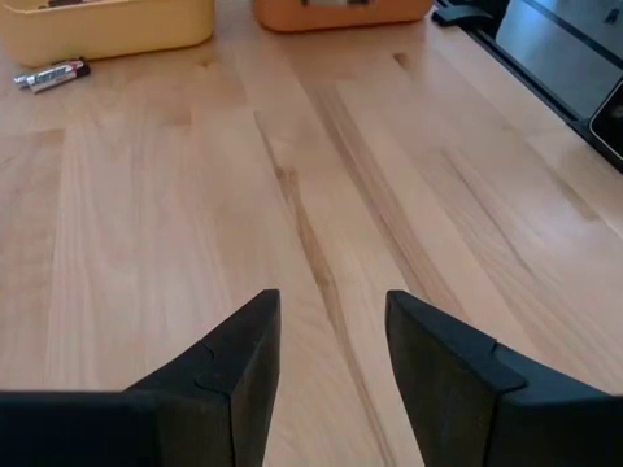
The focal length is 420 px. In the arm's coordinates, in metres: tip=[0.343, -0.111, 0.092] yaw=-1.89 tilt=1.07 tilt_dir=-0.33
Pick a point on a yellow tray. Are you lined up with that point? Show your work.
Yellow tray: pixel (108, 27)
Spot straight below the gripper: (318, 431)
Error right in the image ≈ -0.168 m
Error up in the image ≈ 0.304 m
Image right, in the arm's axes = (cos(yaw), sin(yaw)) = (cos(-1.89), sin(-1.89)) = (-0.314, -0.949)
Image up, in the arm's axes = (-sin(yaw), cos(yaw)) = (0.949, -0.314)
Move = error right × image right + error up × image up = -0.168 × (-0.314, -0.949) + 0.304 × (0.949, -0.314) = (0.341, 0.064) m
New position = tip + move = (0.343, -0.111) + (0.341, 0.064) = (0.684, -0.047) m
Distance to move = √(0.341² + 0.064²) = 0.347 m
Lined up (within 0.02 m)? 0.347 ≥ 0.02, so no
